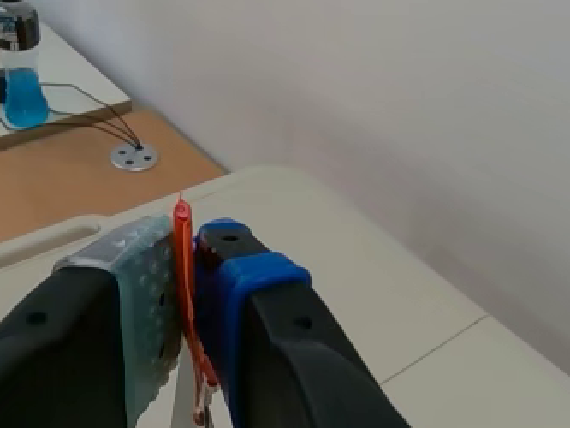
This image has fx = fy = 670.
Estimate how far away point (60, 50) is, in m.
1.294
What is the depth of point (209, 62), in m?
0.992
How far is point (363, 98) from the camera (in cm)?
77.5
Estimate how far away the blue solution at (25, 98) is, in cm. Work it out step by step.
Actual size ≈ 9.3 cm
Opposite edges: (25, 69), (25, 127)
Size in the image = 127 - 69 = 58 px
Distance from the camera = focal length × actual size / size in the image = 670 × 9.3 / 58 = 107.4 cm
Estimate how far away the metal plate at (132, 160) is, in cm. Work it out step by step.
Actual size ≈ 7.3 cm
Opposite edges: (111, 156), (157, 159)
Size in the image = √((157 - 111)² + (159 - 156)²) = 46 px
Distance from the camera = focal length × actual size / size in the image = 670 × 7.3 / 46 = 106.3 cm
